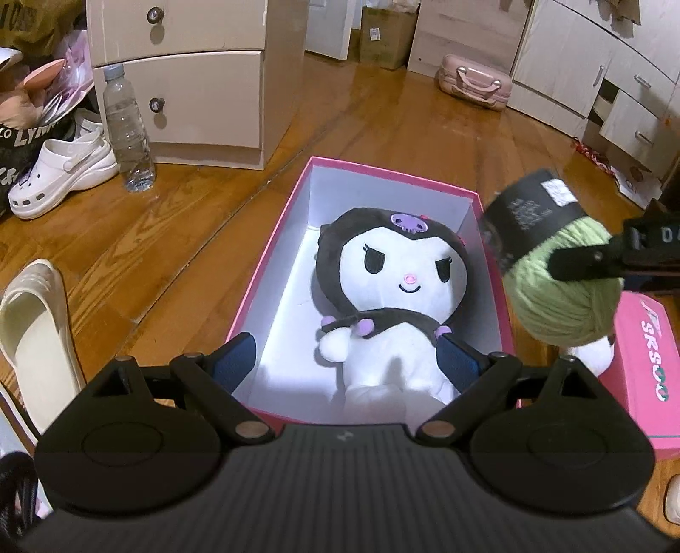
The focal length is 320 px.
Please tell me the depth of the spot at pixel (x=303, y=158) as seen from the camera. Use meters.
Approximately 0.514m.
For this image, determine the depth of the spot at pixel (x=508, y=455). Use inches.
1.9in.
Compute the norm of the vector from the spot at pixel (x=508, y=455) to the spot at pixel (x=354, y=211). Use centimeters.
Roughly 25.5cm in a straight line.
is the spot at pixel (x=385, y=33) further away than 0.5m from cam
Yep.
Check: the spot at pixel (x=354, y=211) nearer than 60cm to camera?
Yep.
